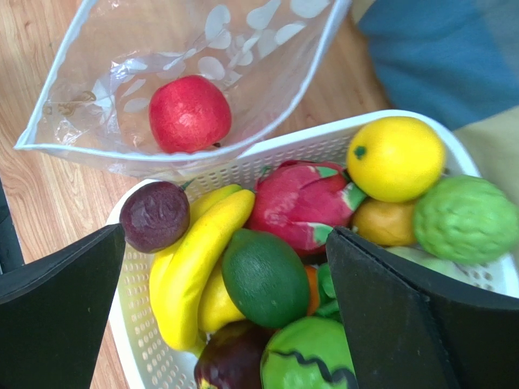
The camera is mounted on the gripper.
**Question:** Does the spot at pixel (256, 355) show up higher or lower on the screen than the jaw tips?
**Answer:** The spot at pixel (256, 355) is lower in the photo.

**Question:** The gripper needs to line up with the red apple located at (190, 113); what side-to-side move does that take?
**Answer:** About 30 mm left, I think.

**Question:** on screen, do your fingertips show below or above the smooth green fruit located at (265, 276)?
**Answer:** In the 2D image, the fingertips are above the smooth green fruit located at (265, 276).

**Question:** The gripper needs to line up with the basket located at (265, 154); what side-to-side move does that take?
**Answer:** About 39 mm right, I think.

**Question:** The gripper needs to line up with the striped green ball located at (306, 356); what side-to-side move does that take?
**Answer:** About 55 mm right, I think.

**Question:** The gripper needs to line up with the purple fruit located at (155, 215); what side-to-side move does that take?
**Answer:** About 56 mm left, I think.

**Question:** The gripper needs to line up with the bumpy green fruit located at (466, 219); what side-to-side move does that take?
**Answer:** About 188 mm right, I think.

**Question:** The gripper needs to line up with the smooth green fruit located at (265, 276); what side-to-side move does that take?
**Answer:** About 32 mm right, I think.

